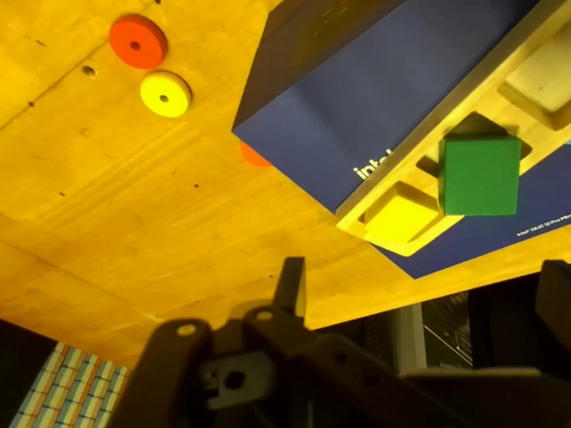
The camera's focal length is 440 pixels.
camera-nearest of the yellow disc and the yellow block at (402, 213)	yellow block
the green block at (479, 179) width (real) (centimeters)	3.3
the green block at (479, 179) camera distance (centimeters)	19.1
